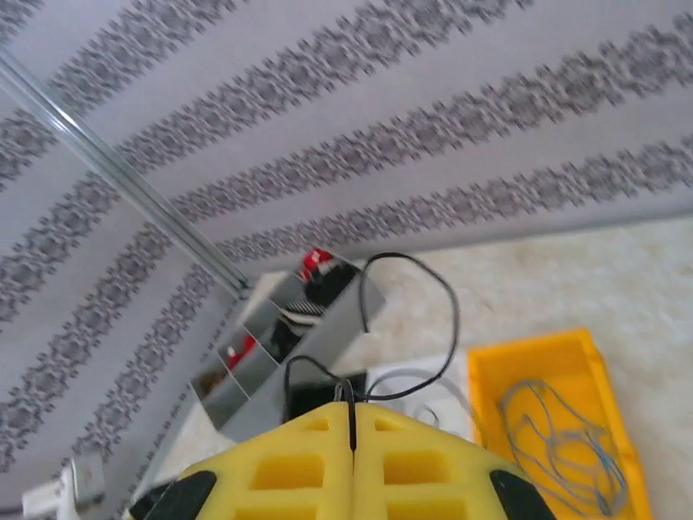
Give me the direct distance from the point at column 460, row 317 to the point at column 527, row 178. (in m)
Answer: About 0.206 m.
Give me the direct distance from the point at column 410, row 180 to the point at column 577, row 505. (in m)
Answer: About 0.433 m.
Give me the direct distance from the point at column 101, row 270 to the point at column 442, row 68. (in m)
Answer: About 0.670 m.
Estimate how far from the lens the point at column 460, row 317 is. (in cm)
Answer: About 59.0 cm.
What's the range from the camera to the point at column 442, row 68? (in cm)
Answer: About 48.2 cm.
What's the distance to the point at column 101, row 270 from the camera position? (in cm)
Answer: About 77.3 cm.
